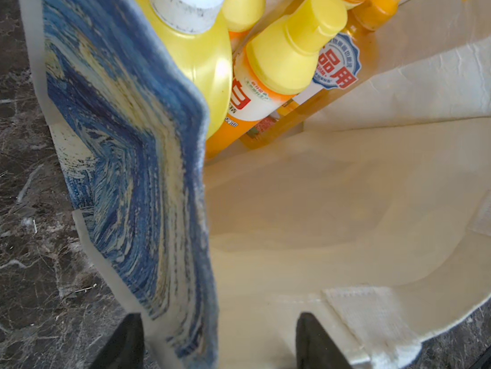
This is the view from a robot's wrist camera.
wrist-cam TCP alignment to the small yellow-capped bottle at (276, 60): Right: 3.8cm / up: 5.4cm
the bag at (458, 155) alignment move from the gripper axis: Right: 20.9cm / down: 2.6cm
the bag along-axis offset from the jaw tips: 17.1cm
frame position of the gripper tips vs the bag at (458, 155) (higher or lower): Lower
